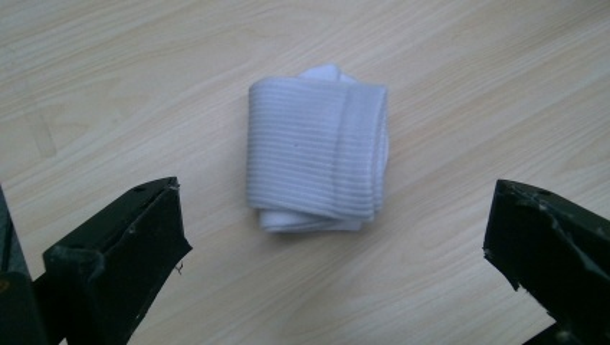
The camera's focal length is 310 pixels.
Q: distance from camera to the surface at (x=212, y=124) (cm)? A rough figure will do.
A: That's 20 cm.
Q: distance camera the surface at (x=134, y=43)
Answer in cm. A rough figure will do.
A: It's roughly 21 cm from the lens.
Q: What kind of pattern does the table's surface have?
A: Wood grain
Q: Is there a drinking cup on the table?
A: No, there isn't
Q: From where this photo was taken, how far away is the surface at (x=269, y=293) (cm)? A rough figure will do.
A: Around 18 cm.
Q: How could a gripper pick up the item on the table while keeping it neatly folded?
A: Gently squeeze its opposite sides
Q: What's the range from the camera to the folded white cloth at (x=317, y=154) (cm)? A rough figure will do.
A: I'd say 16 cm.
